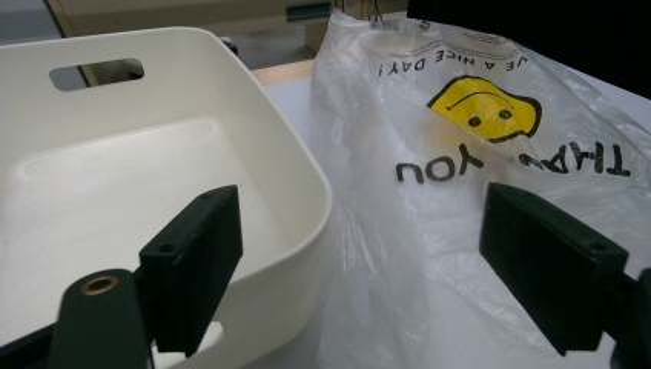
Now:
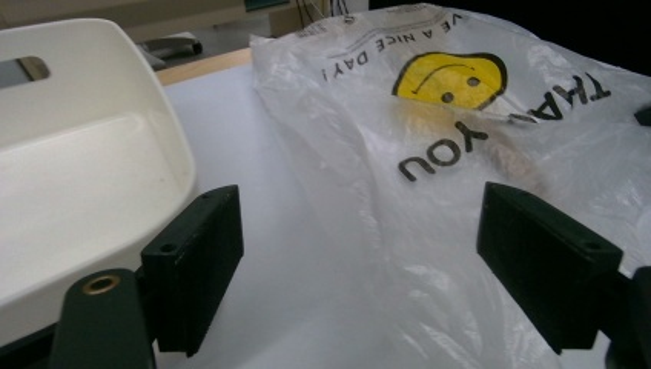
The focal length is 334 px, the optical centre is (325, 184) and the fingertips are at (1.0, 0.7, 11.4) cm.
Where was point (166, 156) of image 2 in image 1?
[243, 160]
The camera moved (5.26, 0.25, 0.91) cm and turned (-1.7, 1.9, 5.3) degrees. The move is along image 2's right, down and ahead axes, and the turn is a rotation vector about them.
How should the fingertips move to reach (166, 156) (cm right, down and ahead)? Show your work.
Same point in image 1: (243, 160)
Lens distortion: small
Corrected for the turn = (243, 160) rotated by (1.7, -1.9, -5.3) degrees = (229, 158)
Parallax in x = 229 - 166 = 63 px
Pixels from centre = 229 - 325 = -96 px
Depth = (focal length × move right - pixels from centre × move ahead) / parallax = (334 × 5.26 - (-96) × 0.91) / 63 = (1756.84 - (-87.36)) / 63 = 1844.2 / 63 = 29.3 cm
Right of the camera = (x - centre x) × depth / focal length = (166 - 325) × 29.3 / 334 = -13.9 cm
Down from the camera = (y - centre y) × depth / focal length = (156 - 184) × 29.3 / 334 = -2.5 cm
Offset = (right, down, depth) - fingertips = (-13.9, -2.5, 29.3) - (1.0, 0.7, 11.4) = (-14.9, -3.2, 17.9) cm
Between the fingers? no
